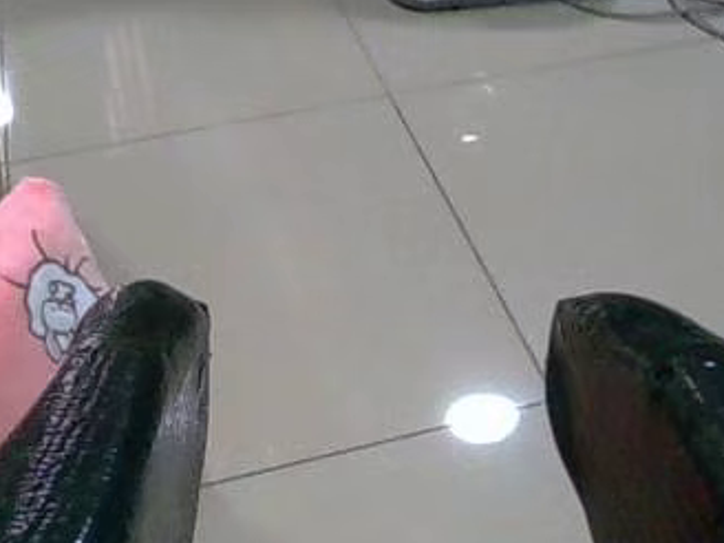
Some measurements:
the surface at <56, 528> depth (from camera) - 5.8 cm
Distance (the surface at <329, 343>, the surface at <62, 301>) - 39.3 cm
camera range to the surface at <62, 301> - 63.6 cm
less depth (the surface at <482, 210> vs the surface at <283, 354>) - the surface at <283, 354>
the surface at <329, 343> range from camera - 98.0 cm
